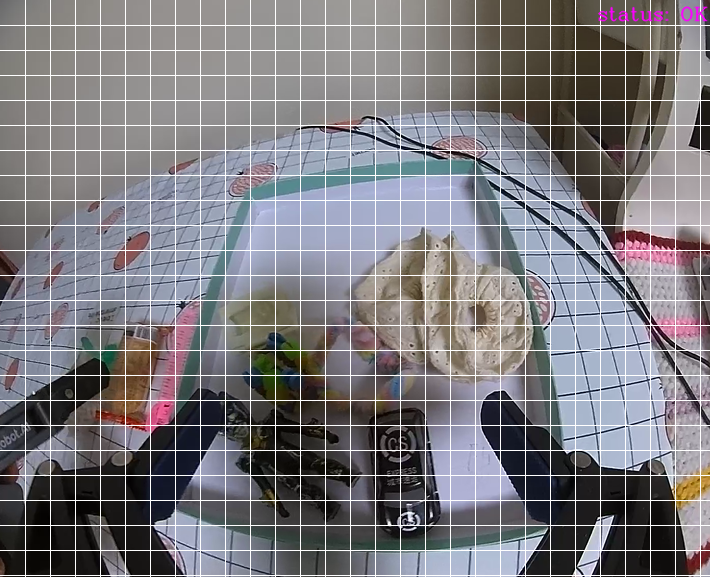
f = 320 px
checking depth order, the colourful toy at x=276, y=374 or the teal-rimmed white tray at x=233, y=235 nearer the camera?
the colourful toy
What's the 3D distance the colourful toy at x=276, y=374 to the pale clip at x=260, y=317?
2.2 inches
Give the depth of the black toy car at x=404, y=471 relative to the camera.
5.2 inches
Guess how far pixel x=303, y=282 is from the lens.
9.9 inches
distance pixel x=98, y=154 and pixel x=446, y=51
28.2 inches
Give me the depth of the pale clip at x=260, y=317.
8.3 inches
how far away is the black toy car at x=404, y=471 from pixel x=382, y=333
3.2 inches
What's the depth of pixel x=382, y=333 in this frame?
7.3 inches
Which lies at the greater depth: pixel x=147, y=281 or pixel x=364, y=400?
pixel x=147, y=281
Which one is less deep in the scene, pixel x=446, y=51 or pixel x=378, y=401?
pixel x=378, y=401
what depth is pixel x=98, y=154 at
18.7 inches
